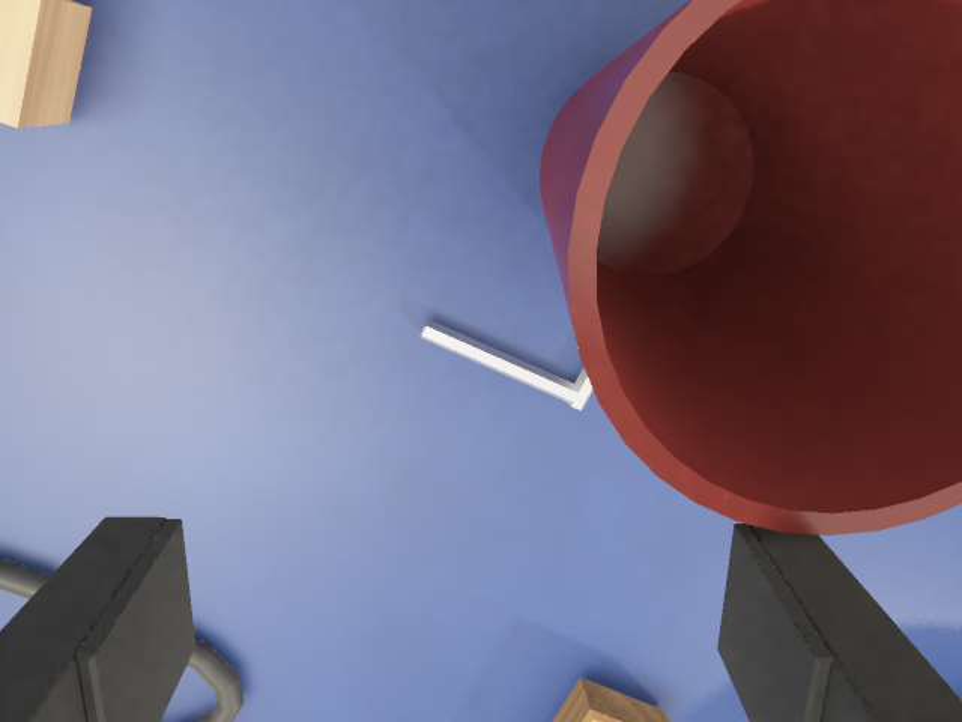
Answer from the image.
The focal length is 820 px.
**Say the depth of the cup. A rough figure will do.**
6 inches.

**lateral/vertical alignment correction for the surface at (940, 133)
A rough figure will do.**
3 inches to the right, then 2 inches up.

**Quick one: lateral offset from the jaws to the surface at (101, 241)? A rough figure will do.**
3 inches to the left.

